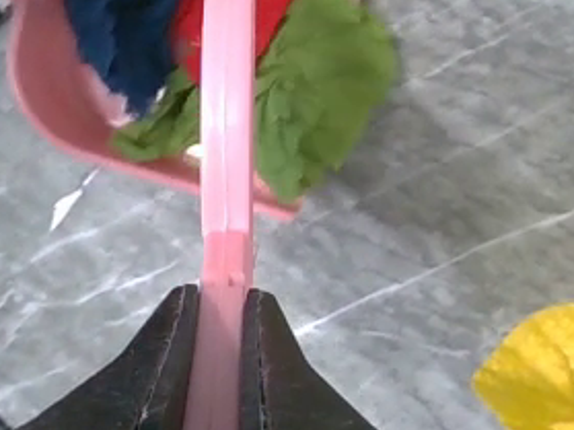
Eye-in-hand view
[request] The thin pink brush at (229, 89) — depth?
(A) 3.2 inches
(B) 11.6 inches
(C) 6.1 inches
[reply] (C)
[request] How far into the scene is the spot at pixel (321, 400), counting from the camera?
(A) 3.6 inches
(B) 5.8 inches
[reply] (A)
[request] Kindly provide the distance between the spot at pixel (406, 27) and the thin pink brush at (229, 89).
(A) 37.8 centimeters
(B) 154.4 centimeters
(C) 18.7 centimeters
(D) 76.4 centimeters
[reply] (C)
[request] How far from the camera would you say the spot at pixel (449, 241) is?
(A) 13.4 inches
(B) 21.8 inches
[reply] (A)
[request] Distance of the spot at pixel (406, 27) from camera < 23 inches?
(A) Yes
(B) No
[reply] (A)
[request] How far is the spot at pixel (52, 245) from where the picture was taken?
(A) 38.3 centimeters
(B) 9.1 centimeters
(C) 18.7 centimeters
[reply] (A)
